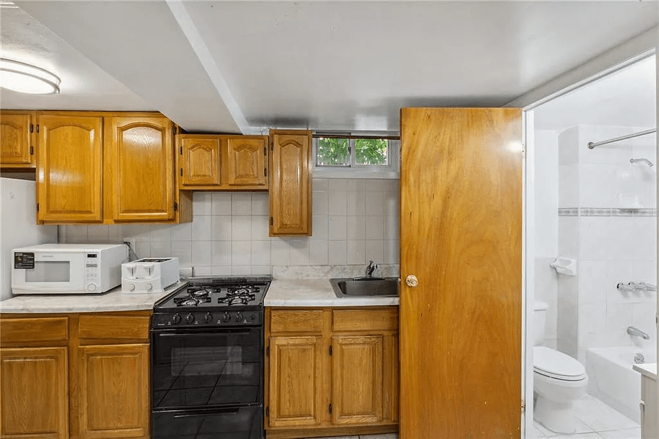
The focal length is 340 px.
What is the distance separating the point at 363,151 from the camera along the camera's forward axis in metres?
3.07

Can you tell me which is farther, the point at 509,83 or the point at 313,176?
the point at 313,176

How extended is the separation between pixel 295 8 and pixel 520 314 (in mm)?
2159

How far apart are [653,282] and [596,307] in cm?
50

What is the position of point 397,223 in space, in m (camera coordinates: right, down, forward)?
(0.60, 0.03, 2.99)

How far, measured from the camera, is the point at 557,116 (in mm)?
2643

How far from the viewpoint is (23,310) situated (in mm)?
2076

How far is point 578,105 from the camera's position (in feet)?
7.81

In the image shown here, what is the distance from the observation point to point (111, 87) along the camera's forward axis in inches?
80.4

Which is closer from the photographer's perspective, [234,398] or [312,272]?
[234,398]

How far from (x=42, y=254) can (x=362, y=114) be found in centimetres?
242

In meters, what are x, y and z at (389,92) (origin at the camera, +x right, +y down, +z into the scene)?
(0.37, -0.79, 2.11)

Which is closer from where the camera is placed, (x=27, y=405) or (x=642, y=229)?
(x=27, y=405)

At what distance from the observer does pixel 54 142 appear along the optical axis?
2432 mm

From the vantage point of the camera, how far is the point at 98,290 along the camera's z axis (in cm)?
231

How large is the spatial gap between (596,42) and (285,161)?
6.29 feet

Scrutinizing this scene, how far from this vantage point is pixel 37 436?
2.11 metres

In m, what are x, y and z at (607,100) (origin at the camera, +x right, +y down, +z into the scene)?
(1.88, -0.80, 2.28)

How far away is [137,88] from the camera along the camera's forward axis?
5.73 feet

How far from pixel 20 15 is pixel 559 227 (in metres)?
3.84

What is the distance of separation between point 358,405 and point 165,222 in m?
1.90
